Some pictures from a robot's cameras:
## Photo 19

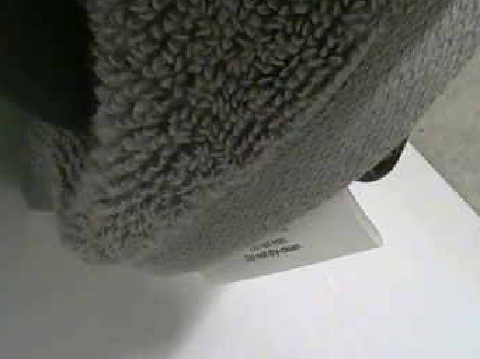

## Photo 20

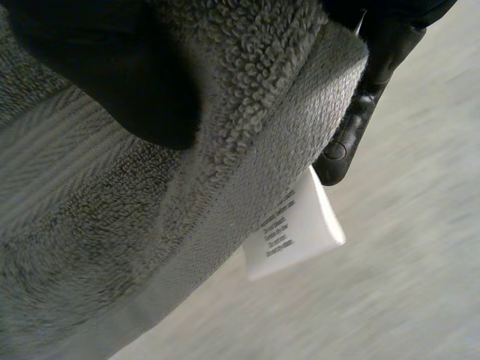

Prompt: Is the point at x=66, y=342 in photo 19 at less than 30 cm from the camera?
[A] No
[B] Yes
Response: B

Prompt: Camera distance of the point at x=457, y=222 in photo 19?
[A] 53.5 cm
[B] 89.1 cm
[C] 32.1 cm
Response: A

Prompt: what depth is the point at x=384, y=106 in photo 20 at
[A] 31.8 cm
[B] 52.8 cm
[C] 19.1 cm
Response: B

